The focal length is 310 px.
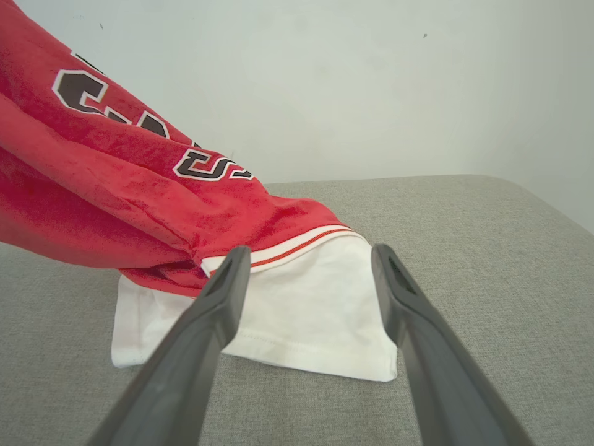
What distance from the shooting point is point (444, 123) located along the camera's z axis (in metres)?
0.618

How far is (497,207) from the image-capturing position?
1.252 ft

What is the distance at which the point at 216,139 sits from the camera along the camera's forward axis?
0.654 m

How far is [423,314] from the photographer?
0.075 meters

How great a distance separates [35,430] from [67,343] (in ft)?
0.210

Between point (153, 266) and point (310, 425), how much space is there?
0.155 m

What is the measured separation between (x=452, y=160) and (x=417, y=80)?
0.613 feet

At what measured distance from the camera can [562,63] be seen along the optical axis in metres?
0.553

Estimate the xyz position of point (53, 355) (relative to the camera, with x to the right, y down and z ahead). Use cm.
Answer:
(-18.4, 10.0, 22.9)

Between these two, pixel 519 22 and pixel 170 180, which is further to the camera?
pixel 519 22

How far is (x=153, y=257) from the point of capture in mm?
213

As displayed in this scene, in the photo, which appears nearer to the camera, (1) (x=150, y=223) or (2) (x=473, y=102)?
(1) (x=150, y=223)

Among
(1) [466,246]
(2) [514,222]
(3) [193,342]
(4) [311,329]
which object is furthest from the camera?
(2) [514,222]

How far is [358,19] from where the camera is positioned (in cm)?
54.8

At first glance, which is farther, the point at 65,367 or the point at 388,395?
the point at 65,367

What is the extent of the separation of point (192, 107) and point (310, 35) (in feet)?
0.859

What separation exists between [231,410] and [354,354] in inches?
3.49

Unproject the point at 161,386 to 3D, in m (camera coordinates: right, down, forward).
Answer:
(-0.028, 0.034, 0.062)

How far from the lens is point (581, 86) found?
56.8cm

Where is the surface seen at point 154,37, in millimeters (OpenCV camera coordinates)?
(-252, -329, 576)

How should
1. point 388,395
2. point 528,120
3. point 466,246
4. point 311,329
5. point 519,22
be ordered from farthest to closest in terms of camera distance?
point 528,120 → point 519,22 → point 466,246 → point 311,329 → point 388,395

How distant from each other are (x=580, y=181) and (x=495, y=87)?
1.090 ft

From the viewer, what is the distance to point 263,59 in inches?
22.98
